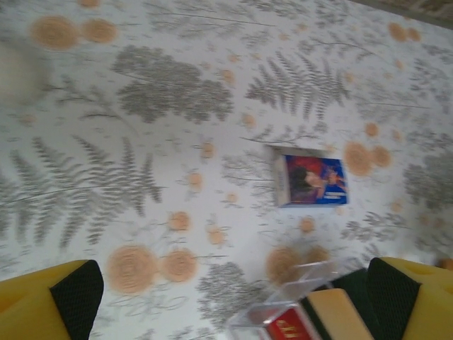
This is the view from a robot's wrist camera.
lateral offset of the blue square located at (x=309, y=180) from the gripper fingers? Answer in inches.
3.2in right.
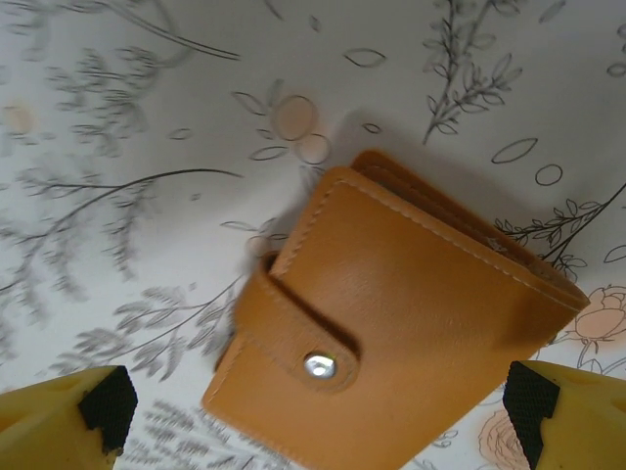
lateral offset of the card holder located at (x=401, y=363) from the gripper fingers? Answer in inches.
0.9in right.
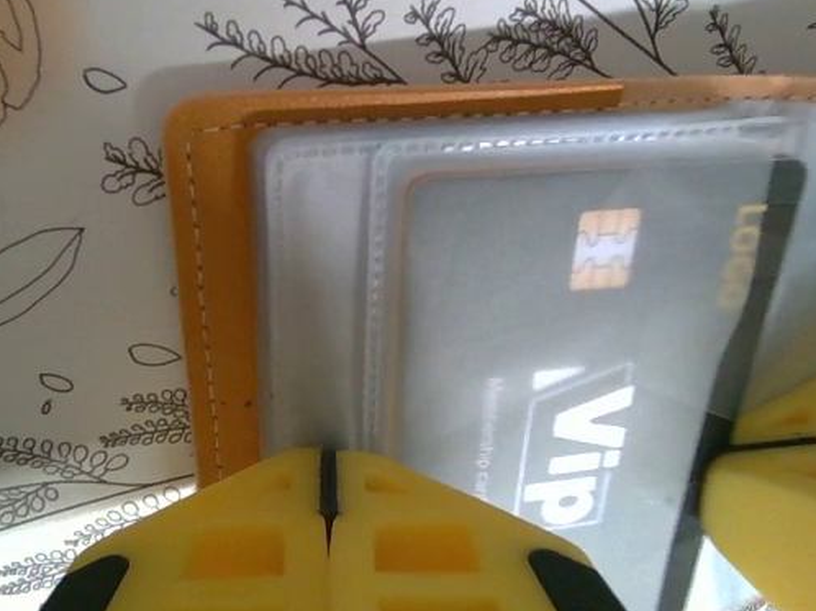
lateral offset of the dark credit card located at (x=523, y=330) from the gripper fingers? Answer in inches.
1.0in right.
